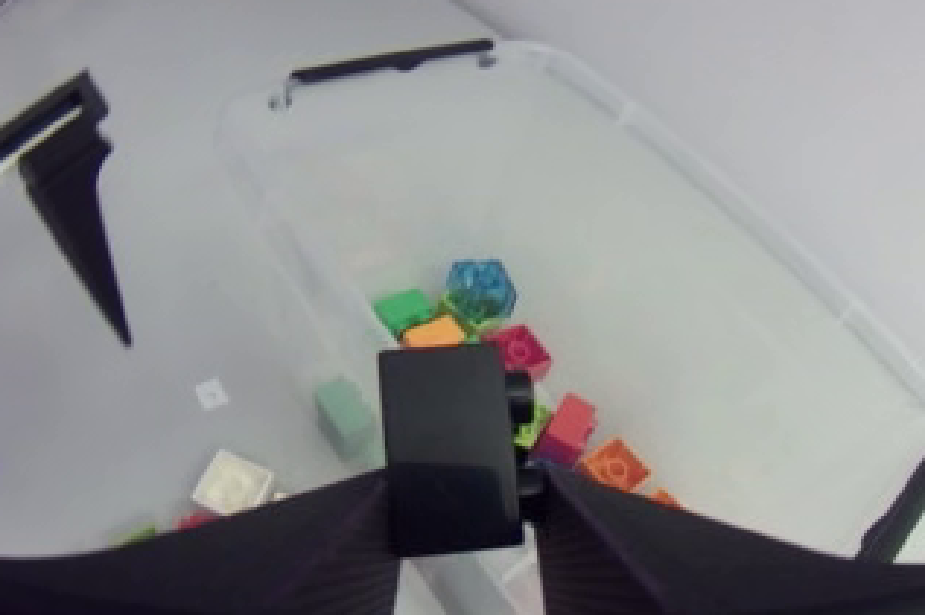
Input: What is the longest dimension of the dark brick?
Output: It comes to about 3.4 cm.
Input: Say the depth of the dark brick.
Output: Somewhere near 10.5 cm.
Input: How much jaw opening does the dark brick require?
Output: About 2.1 cm across.
